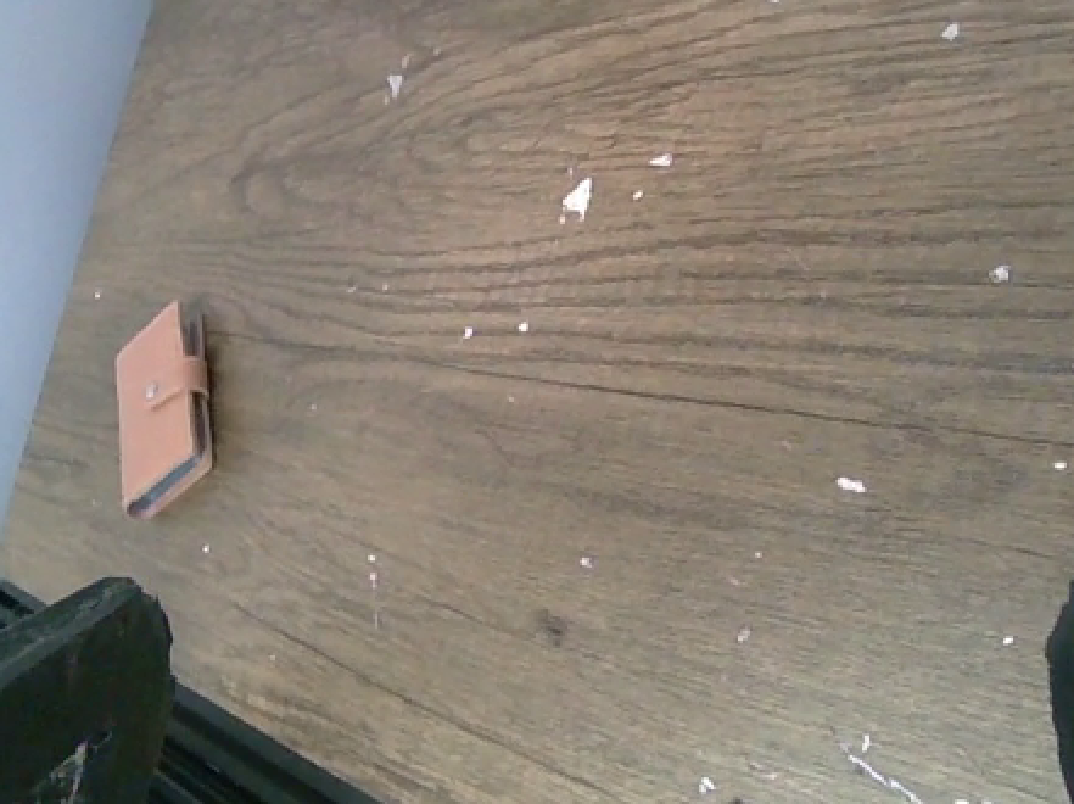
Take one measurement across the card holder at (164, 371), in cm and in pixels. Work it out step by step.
Real size ≈ 11.2 cm
Edge pixels: (160, 316), (167, 505)
Size in the image = √((167 − 160)² + (505 − 316)²) = 189 px
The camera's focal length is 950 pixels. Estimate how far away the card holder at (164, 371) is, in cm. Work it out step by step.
Depth = focal length × real size ÷ size in the image = 950 × 11.2 ÷ 189 = 56.3 cm
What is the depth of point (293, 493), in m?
0.473
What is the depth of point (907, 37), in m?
0.321
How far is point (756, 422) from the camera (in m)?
0.321
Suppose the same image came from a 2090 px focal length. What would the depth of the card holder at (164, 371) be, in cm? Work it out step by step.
Depth = focal length × real size ÷ size in the image = 2090 × 11.2 ÷ 189 = 123.9 cm
